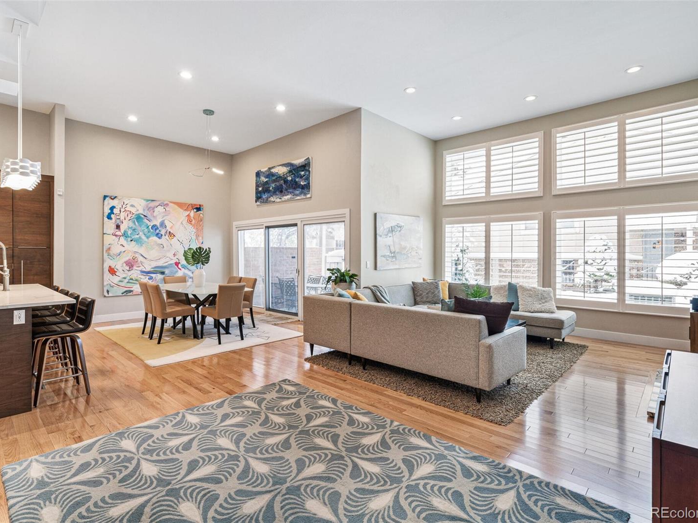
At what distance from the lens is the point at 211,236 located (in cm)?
805

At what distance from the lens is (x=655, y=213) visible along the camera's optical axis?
204 inches

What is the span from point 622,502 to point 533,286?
14.5ft

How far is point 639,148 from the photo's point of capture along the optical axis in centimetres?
529

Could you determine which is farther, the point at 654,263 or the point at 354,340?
the point at 654,263

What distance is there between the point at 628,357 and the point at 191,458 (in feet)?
16.5

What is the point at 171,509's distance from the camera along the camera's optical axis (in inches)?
70.2

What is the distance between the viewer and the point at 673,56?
14.2 ft

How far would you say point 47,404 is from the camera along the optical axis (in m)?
2.98

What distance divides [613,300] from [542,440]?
4.00 metres

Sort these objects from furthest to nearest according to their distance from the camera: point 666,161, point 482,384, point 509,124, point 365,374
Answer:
point 509,124
point 666,161
point 365,374
point 482,384

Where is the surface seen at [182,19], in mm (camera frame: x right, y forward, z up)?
(-1656, 3479, 2399)

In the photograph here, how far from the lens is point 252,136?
278 inches

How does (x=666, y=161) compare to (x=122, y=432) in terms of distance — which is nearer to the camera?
(x=122, y=432)

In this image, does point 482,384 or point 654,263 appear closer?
point 482,384

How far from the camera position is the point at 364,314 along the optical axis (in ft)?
12.8

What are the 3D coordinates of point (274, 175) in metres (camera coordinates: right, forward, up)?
(-1.54, 7.25, 1.76)

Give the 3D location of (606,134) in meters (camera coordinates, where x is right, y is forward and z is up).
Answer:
(3.90, 5.55, 1.93)

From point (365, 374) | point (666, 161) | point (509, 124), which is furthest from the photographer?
point (509, 124)

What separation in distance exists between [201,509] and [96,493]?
623 mm

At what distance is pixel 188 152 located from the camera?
7639mm

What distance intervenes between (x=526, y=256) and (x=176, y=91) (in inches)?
243

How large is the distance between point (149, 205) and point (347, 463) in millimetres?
6595
